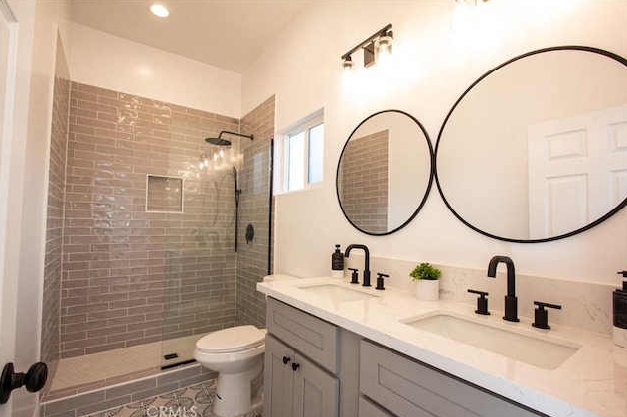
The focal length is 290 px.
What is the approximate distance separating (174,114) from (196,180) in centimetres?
78

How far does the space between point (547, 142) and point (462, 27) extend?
2.11 ft

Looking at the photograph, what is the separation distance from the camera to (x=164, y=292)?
267 centimetres

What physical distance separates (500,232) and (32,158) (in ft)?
5.94

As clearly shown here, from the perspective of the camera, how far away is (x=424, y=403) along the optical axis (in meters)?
0.75

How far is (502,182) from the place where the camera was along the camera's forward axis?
1129 mm

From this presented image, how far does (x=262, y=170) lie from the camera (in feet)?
9.17

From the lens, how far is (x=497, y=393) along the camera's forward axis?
61 cm

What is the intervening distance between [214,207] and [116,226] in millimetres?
892

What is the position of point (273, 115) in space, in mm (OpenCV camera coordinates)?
(-373, -871, 2705)

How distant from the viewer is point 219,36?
267 cm

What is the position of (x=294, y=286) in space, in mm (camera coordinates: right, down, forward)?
(-102, 422, 1560)

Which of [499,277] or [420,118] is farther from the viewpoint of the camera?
[420,118]

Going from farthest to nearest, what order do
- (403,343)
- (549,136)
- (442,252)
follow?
(442,252)
(549,136)
(403,343)

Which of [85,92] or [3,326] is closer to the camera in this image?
[3,326]

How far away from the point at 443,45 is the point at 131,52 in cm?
286

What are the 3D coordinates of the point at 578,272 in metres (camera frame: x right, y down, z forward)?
(0.86, 0.21, 0.93)

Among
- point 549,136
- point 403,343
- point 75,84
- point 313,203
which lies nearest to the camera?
point 403,343

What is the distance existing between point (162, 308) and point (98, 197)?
1210 millimetres

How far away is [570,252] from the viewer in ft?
3.12

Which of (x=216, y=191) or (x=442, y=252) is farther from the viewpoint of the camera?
(x=216, y=191)

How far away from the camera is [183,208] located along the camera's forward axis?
2742mm

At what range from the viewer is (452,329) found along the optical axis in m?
1.10
